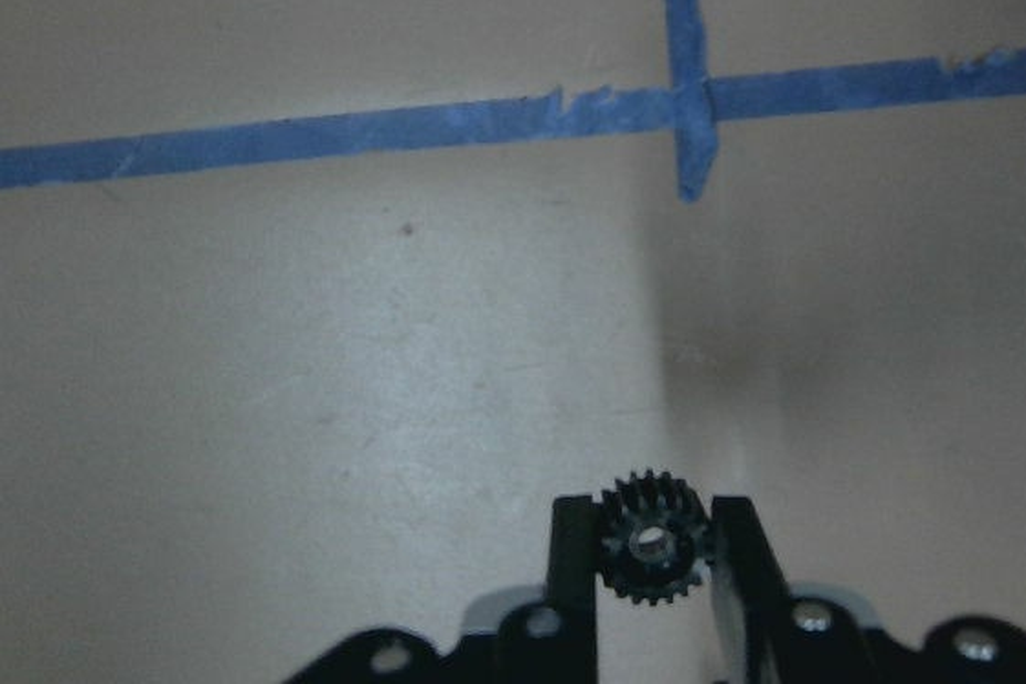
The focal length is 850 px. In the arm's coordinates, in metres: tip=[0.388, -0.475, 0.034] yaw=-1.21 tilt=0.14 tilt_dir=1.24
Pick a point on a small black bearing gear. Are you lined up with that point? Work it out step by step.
Small black bearing gear: pixel (655, 529)
Spot straight below the gripper: (651, 551)
Error right in the picture ≈ 0.001 m
Error up in the picture ≈ 0.005 m
Picture right, in the arm's axes = (cos(yaw), sin(yaw)) = (cos(-1.21), sin(-1.21)) = (0.353, -0.936)
Picture up, in the arm's axes = (-sin(yaw), cos(yaw)) = (0.936, 0.353)
Move = error right × picture right + error up × picture up = 0.001 × (0.353, -0.936) + 0.005 × (0.936, 0.353) = (0.005, 0.001) m
New position = tip + move = (0.388, -0.475) + (0.005, 0.001) = (0.393, -0.474) m
Distance to move = √(0.005² + 0.001²) = 0.005 m
Lined up (within 0.02 m)? 0.005 < 0.02, so yes
